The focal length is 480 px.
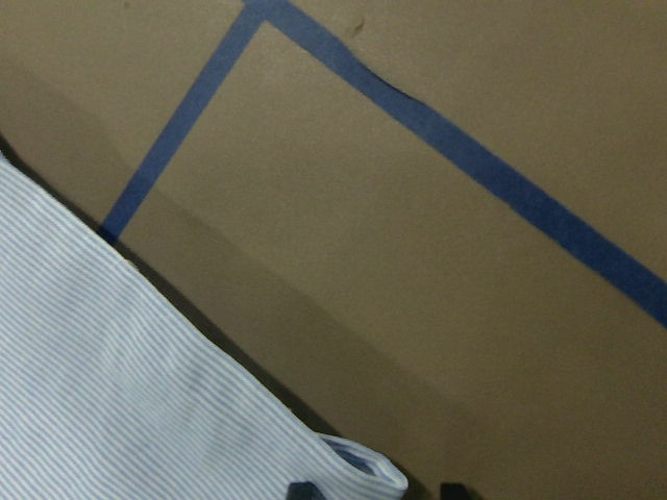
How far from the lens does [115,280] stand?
7.03 inches

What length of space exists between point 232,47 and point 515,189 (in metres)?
0.114

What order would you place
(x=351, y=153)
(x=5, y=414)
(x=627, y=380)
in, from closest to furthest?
(x=627, y=380) → (x=351, y=153) → (x=5, y=414)

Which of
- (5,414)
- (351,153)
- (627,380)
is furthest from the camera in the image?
(5,414)

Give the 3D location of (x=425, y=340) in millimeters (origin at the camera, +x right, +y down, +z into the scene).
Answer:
(30, 30, 157)

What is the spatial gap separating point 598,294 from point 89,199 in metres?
0.191

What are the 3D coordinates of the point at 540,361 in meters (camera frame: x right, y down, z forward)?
(0.063, 0.035, 0.147)

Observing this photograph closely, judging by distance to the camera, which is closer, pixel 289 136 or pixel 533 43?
pixel 533 43

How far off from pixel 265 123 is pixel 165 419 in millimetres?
112

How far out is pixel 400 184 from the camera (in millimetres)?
160

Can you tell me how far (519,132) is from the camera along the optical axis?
149 millimetres

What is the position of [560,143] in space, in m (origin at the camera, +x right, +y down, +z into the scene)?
(0.068, -0.032, 0.145)

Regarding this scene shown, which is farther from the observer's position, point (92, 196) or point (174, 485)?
point (92, 196)

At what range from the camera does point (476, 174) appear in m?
0.153

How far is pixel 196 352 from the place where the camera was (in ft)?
0.541

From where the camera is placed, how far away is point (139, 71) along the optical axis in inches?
7.58

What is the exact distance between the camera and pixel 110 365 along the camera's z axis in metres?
0.177

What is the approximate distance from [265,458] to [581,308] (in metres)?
0.111

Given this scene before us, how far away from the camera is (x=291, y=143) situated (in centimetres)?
17.3

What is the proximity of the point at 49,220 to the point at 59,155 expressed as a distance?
35 mm

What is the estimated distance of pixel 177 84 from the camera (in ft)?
0.614

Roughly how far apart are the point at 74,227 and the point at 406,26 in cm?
14.1

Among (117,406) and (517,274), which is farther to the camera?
(117,406)
